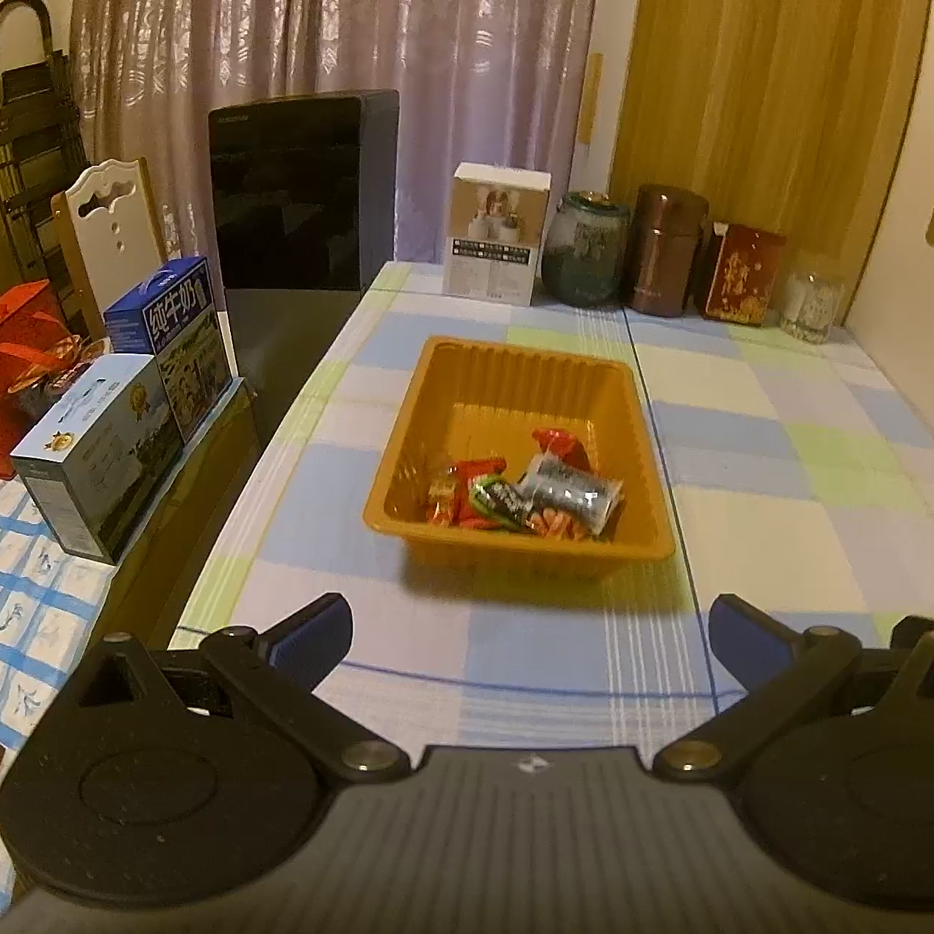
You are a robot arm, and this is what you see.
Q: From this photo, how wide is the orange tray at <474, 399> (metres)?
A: about 0.214 metres
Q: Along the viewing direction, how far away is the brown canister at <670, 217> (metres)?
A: about 0.726 metres
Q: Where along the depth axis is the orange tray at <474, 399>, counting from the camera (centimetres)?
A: about 57.2 centimetres
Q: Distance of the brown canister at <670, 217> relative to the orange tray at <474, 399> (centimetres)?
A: about 42.2 centimetres
